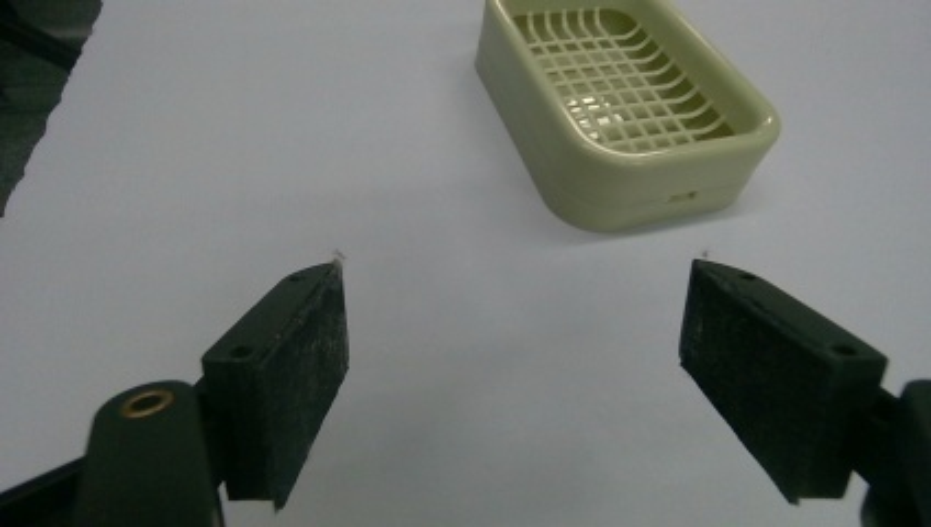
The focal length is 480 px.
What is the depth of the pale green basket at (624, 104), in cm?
17.8
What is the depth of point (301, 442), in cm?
7.8
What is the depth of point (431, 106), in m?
0.21
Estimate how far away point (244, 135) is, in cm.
19.1
